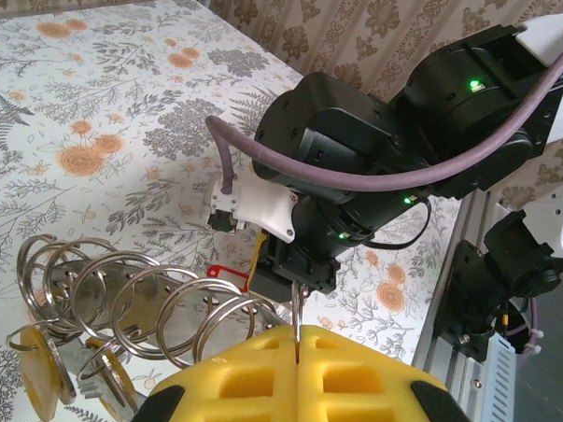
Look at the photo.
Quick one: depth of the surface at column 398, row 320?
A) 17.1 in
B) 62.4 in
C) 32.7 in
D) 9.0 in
A
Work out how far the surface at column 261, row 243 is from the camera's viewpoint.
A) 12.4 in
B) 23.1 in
A
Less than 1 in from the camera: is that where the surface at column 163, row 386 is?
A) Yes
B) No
B
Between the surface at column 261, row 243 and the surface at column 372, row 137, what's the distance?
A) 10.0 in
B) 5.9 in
B
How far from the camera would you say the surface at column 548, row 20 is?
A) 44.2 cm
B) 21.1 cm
B
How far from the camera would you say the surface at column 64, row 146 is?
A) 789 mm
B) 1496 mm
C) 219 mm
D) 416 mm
D
